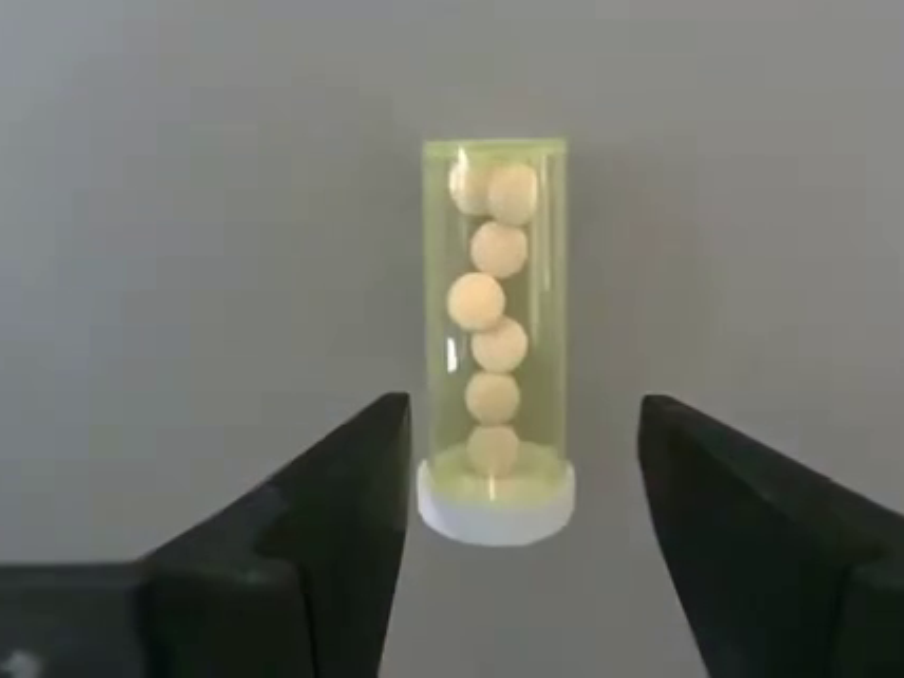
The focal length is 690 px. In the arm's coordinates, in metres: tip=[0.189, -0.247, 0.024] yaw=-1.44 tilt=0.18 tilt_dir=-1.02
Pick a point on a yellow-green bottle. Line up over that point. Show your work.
Yellow-green bottle: at (501, 343)
Where the gripper would land: (517, 402)
Offset right in the picture ≈ -0.003 m
Offset up in the picture ≈ 0.010 m
Picture right, in the arm's axes = (cos(yaw), sin(yaw)) = (cos(-1.44), sin(-1.44)) = (0.130, -0.991)
Picture up, in the arm's axes = (-sin(yaw), cos(yaw)) = (0.991, 0.130)
Move = offset right × picture right + offset up × picture up = -0.003 × (0.130, -0.991) + 0.010 × (0.991, 0.130) = (0.010, 0.004) m
Goal = tip + move = (0.189, -0.247) + (0.010, 0.004) = (0.199, -0.243) m
Length of the move = √(0.010² + 0.004²) = 0.011 m
Already lined up (within 0.02 m)? 0.011 < 0.02, so yes
